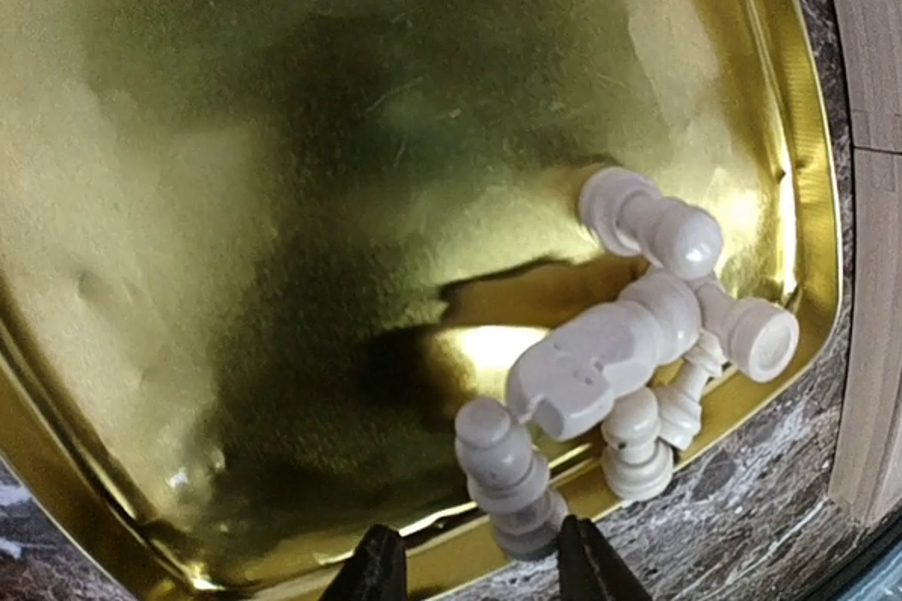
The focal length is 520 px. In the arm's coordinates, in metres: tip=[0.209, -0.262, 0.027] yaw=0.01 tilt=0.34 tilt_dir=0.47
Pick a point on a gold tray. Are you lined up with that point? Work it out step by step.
Gold tray: at (299, 141)
Going straight down, the gripper lands at: (469, 516)
Error right in the picture ≈ -0.025 m
Error up in the picture ≈ 0.076 m
Picture right, in the arm's axes = (cos(yaw), sin(yaw)) = (cos(0.01), sin(0.01)) = (1.000, 0.010)
Picture up, in the arm's axes = (-sin(yaw), cos(yaw)) = (-0.010, 1.000)
Move = error right × picture right + error up × picture up = -0.025 × (1.000, 0.010) + 0.076 × (-0.010, 1.000) = (-0.026, 0.076) m
Target = tip + move = (0.209, -0.262) + (-0.026, 0.076) = (0.183, -0.186) m
Length of the move = √((-0.026)² + 0.076²) = 0.080 m
Lined up (within 0.02 m)? 0.080 ≥ 0.02, so no
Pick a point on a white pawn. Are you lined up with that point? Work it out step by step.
White pawn: at (508, 476)
Going straight down, the gripper lands at: (469, 516)
Error right in the picture ≈ 0.002 m
Error up in the picture ≈ 0.022 m
Picture right, in the arm's axes = (cos(yaw), sin(yaw)) = (cos(0.01), sin(0.01)) = (1.000, 0.010)
Picture up, in the arm's axes = (-sin(yaw), cos(yaw)) = (-0.010, 1.000)
Move = error right × picture right + error up × picture up = 0.002 × (1.000, 0.010) + 0.022 × (-0.010, 1.000) = (0.002, 0.022) m
Target = tip + move = (0.209, -0.262) + (0.002, 0.022) = (0.211, -0.240) m
Length of the move = √(0.002² + 0.022²) = 0.022 m
Lined up (within 0.02 m)? 0.022 ≥ 0.02, so no
